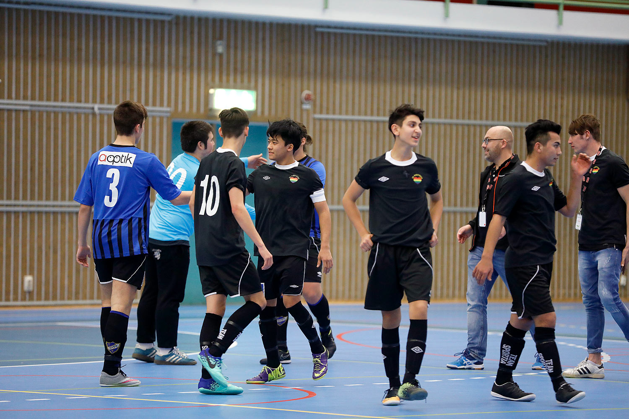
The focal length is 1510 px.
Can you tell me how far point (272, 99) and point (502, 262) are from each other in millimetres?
15102

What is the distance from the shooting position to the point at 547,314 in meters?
9.88

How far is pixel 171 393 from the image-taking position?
10391 mm

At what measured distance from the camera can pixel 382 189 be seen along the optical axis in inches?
398

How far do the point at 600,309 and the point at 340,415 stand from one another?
4.20m

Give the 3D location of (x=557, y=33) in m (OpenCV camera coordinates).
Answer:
(4.54, -3.30, 28.19)

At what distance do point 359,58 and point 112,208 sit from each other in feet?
58.9

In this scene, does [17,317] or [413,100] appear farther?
[413,100]

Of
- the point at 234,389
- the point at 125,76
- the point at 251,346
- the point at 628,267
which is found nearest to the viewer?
the point at 234,389

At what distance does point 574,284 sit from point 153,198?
9.36 metres

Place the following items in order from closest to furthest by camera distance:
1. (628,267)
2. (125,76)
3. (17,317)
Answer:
(17,317) → (125,76) → (628,267)

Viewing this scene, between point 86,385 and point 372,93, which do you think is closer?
point 86,385

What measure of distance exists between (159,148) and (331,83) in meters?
3.78

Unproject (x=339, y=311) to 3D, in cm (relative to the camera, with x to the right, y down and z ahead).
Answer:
(41, 166, 2462)

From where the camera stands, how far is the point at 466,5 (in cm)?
2737

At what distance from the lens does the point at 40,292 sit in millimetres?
25156

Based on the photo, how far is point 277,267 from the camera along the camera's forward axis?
36.9 feet

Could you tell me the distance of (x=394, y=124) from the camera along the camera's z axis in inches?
404

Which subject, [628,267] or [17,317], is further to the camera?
[628,267]

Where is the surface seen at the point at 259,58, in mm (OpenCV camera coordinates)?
(-994, -2754, 27375)

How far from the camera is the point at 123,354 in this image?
14.7m

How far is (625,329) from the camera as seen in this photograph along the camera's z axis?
40.3 feet

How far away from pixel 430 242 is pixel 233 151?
1607 mm
